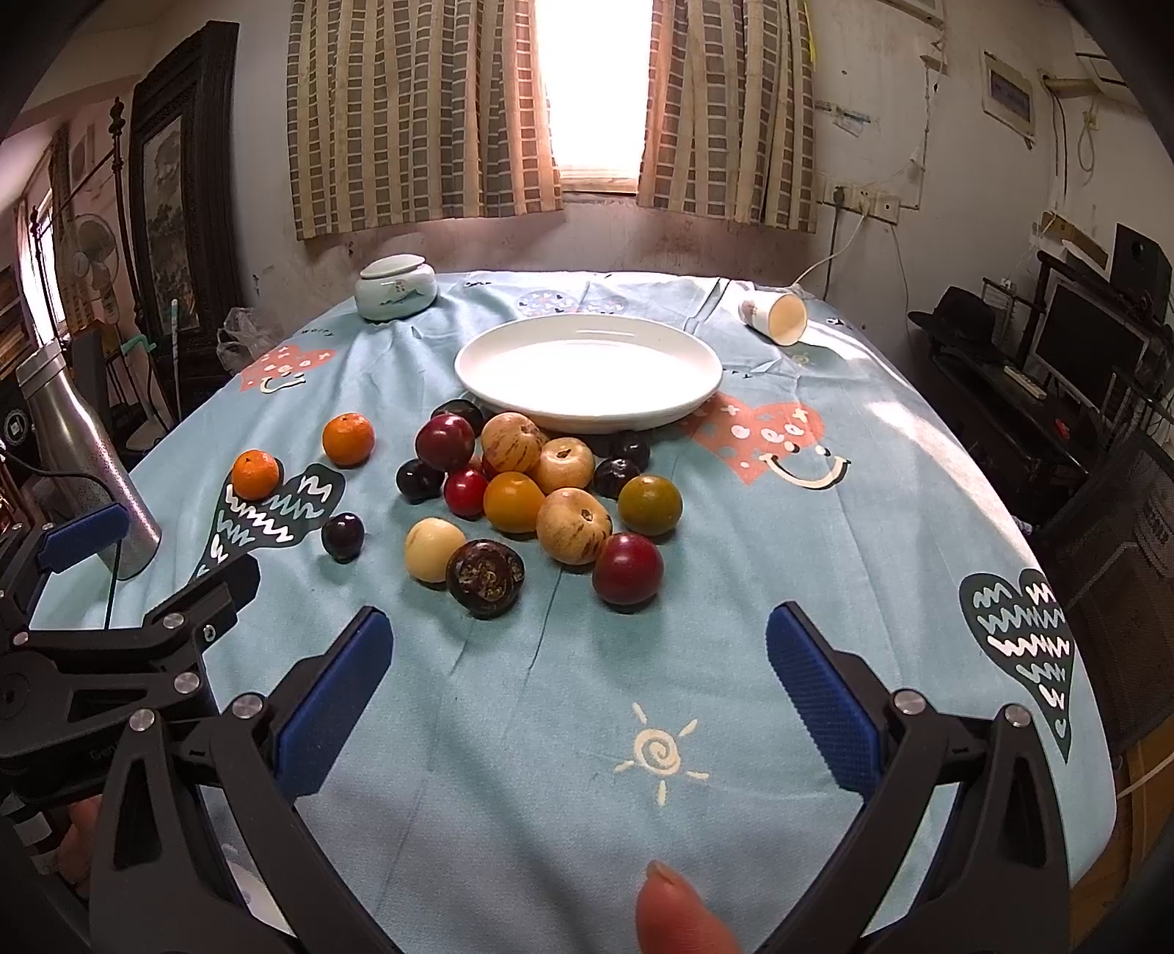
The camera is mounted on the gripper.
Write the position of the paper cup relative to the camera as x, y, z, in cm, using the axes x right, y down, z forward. (25.3, -21.1, 52.0)
